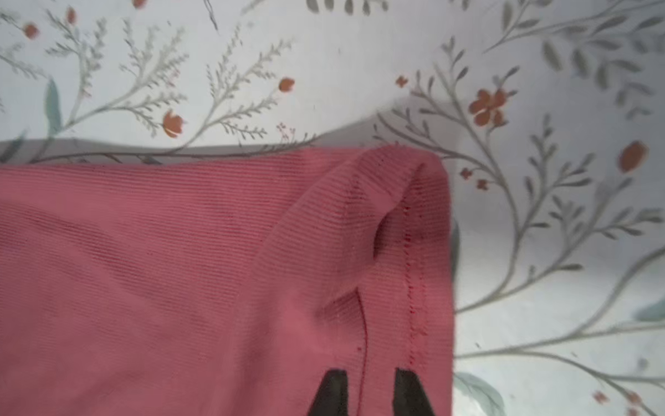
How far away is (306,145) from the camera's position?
0.497 ft

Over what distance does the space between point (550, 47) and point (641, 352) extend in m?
0.100

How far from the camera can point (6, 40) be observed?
206mm

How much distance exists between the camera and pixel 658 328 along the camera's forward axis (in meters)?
0.113

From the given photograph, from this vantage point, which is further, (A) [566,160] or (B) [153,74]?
(B) [153,74]

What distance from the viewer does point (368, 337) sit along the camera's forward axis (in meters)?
0.149

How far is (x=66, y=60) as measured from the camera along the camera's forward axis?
7.59 inches

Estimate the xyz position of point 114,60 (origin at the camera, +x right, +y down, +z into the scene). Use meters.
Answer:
(-0.101, -0.065, 0.182)

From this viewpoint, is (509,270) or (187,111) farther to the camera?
(187,111)

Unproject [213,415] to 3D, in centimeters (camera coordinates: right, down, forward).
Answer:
(-4.8, 7.9, 16.6)

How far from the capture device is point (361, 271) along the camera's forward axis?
0.139 m

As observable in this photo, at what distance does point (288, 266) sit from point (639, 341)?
0.396 feet

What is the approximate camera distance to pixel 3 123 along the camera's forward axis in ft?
0.697

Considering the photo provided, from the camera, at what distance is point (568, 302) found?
0.401ft

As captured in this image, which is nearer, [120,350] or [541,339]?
[541,339]

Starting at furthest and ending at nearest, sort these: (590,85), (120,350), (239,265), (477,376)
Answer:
1. (120,350)
2. (239,265)
3. (477,376)
4. (590,85)

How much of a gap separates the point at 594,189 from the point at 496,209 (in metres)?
0.032

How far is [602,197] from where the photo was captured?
115 millimetres

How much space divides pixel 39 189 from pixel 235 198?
0.102 m

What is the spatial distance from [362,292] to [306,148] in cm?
5.7

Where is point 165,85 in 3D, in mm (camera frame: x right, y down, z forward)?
(-74, -52, 173)

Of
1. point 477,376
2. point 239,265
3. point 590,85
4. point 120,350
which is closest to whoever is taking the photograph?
point 590,85

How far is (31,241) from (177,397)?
0.108 meters
